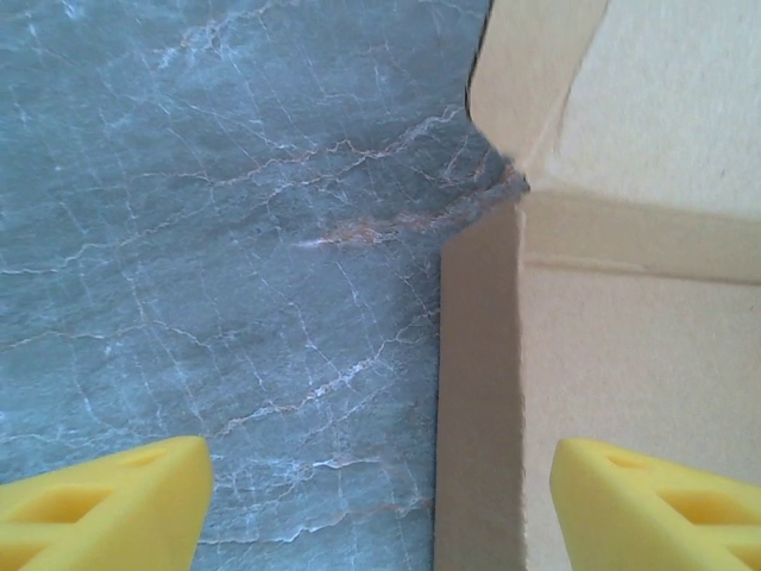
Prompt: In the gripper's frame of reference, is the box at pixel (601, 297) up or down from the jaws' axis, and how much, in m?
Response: Down: 0.022 metres

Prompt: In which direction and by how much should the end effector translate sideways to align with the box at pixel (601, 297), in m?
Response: Right: 0.096 metres

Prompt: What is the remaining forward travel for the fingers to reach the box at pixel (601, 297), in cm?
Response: 11.4 centimetres

